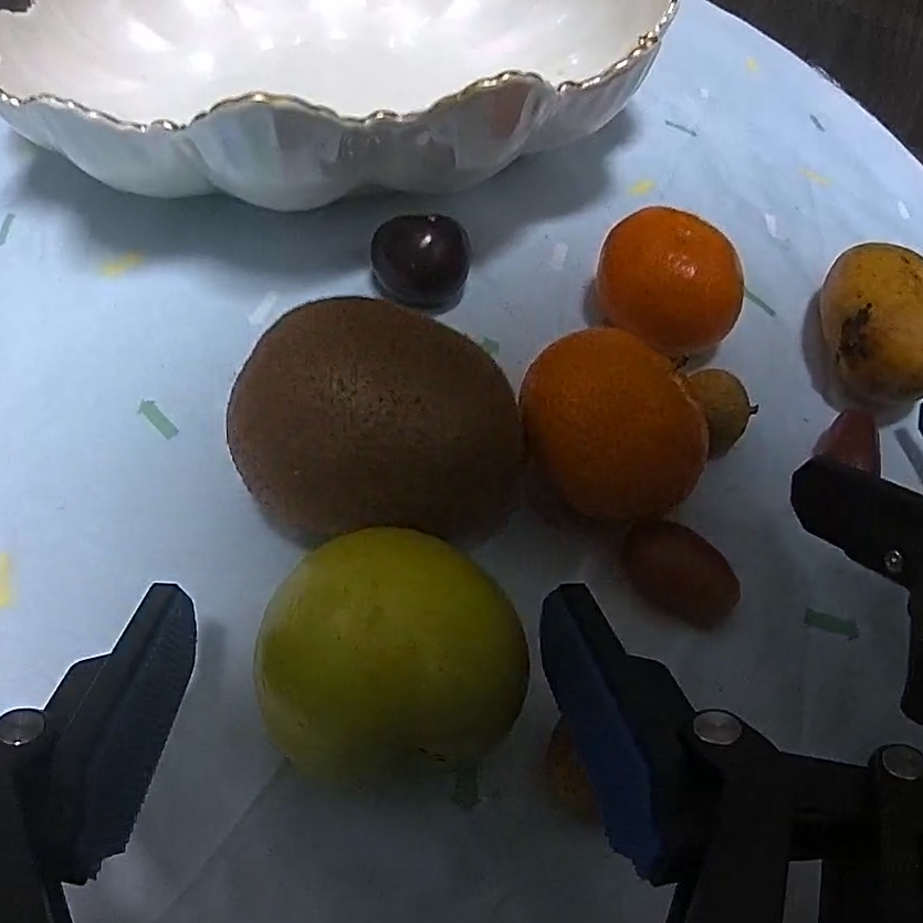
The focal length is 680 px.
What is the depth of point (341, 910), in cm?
10.7
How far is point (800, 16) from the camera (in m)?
0.354
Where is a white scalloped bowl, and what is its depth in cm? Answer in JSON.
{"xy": [334, 45], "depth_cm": 30.3}
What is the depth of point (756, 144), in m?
0.256
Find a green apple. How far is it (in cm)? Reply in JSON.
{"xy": [389, 670], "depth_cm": 9.7}
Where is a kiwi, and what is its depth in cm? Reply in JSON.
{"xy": [365, 415], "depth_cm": 12.2}
